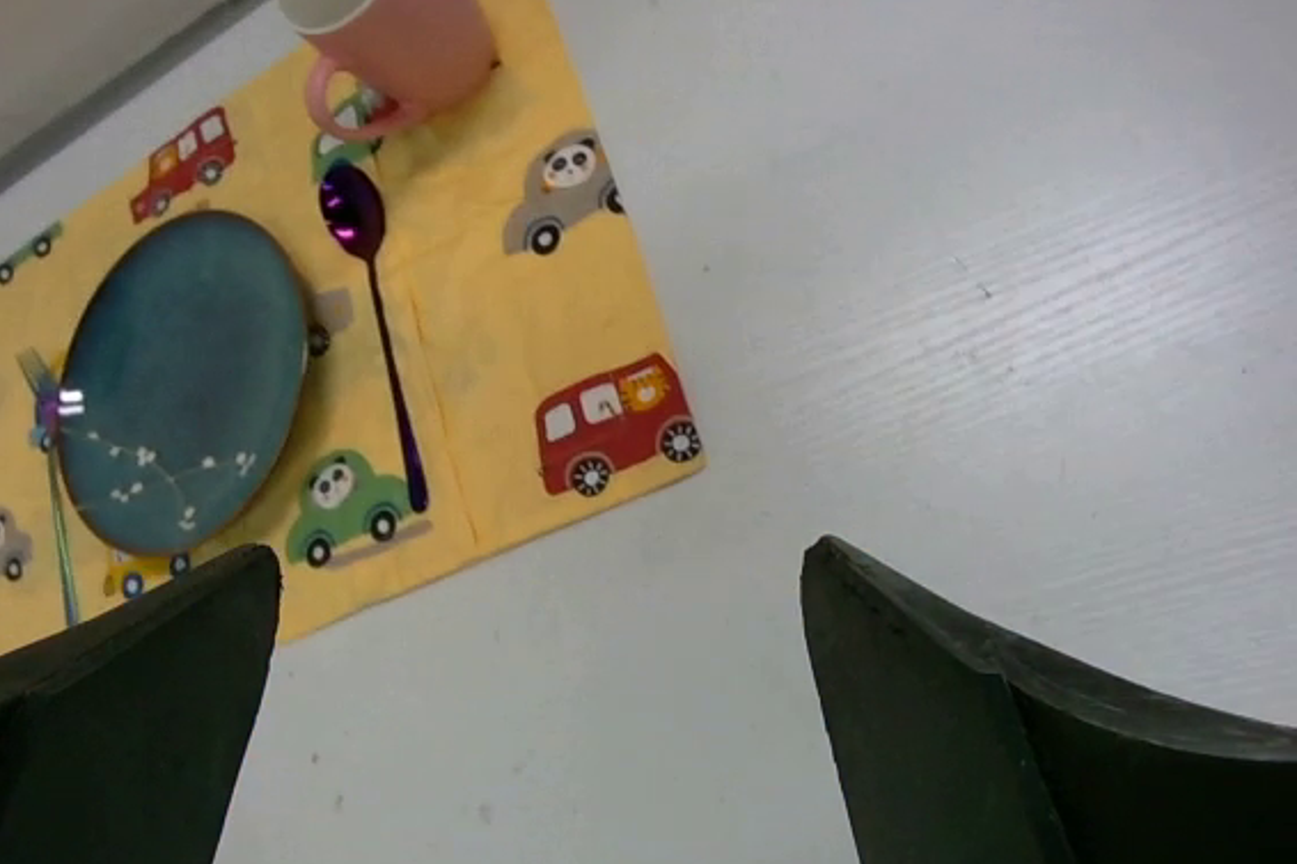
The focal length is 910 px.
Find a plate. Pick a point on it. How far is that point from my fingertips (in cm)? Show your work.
Where the fingertips would meet: pixel (536, 561), depth ~ 14.9 cm
Plate: pixel (182, 379), depth ~ 56.9 cm
Ahead = object depth - fingertip depth = 56.9 - 14.9 = 42.0 cm
Right of the fingertips ~ -23.8 cm
Down from the fingertips ~ -6.0 cm
Total distance = sqrt(ahead**2 + right**2 + down**2) = sqrt(42.0**2 + (-23.8)**2 + (-6.0)**2) = 48.6 cm
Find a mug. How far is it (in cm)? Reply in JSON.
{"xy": [386, 5], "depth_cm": 42.5}
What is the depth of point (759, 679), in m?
0.39
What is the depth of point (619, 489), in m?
0.43
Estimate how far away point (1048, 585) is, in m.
0.34
